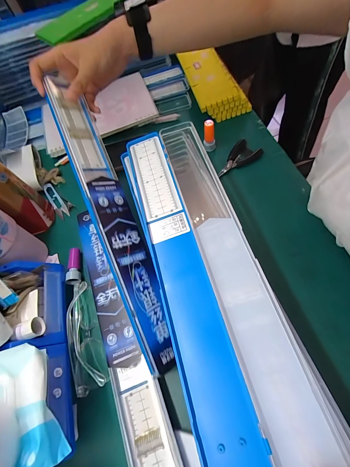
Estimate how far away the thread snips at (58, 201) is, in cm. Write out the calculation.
Edge pixels: (43, 187), (70, 215)
Real span across the line of sight ≈ 7.8 cm
Span in pixels = √((70 - 43)² + (215 - 187)²) = 39 px
Focal length ≈ 240 px
Depth = focal length · real span / span in pixels = 240 · 7.8 / 39 = 48.0 cm
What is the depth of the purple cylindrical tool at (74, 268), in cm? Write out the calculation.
Edge pixels: (73, 247), (73, 285)
Real span across the line of sight ≈ 6.2 cm
Span in pixels = 285 - 247 = 38 px
Depth = focal length · real span / span in pixels = 240 · 6.2 / 38 = 39.2 cm
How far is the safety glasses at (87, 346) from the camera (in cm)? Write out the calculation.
Edge pixels: (76, 283), (94, 389)
Real span across the line of sight ≈ 15.4 cm
Span in pixels = √((94 - 76)² + (389 - 283)²) = 108 px
Depth = focal length · real span / span in pixels = 240 · 15.4 / 108 = 34.2 cm
